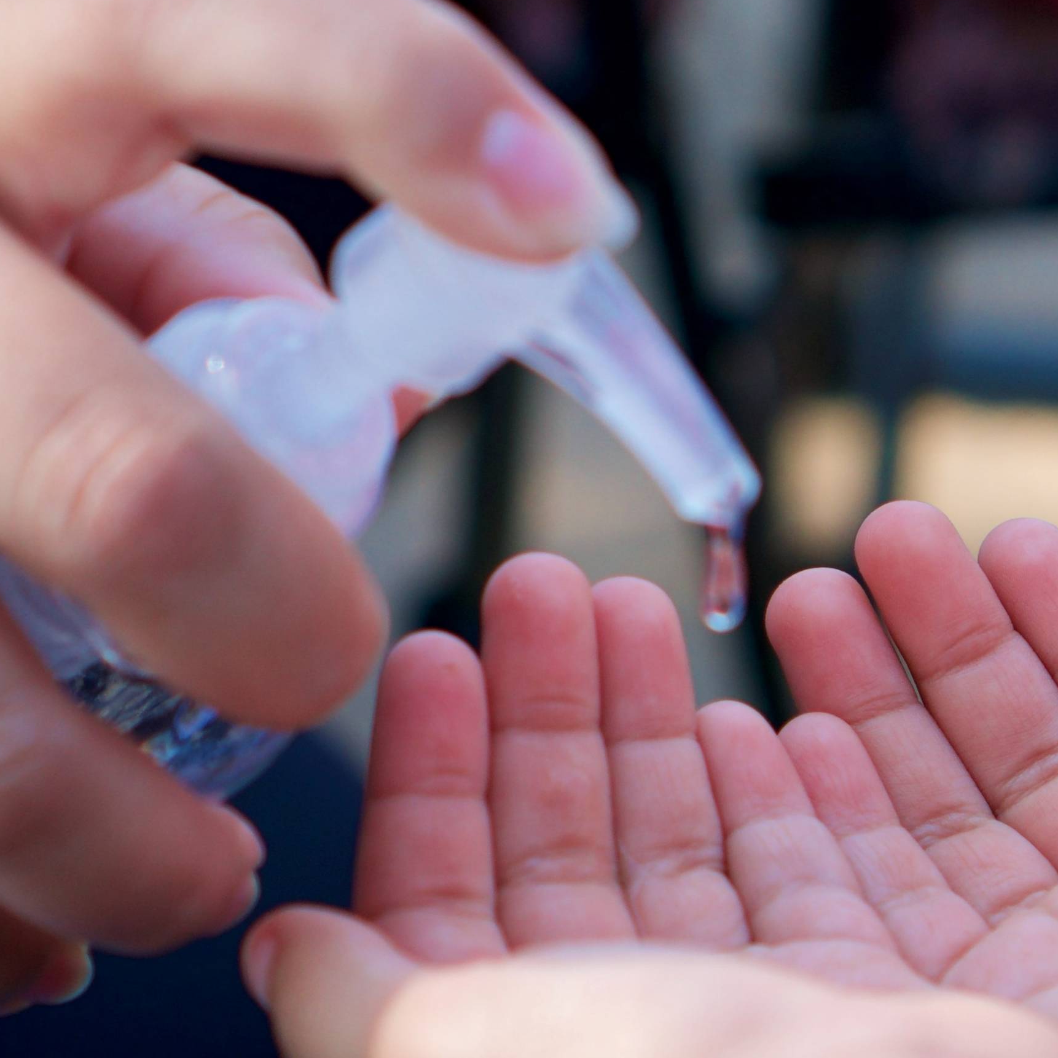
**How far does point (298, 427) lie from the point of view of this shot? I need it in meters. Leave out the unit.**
0.196

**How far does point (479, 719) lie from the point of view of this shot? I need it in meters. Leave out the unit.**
0.253

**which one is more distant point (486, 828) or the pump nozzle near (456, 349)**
point (486, 828)

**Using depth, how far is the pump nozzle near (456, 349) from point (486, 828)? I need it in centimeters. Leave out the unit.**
8.0

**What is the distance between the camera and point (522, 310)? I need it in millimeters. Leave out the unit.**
181

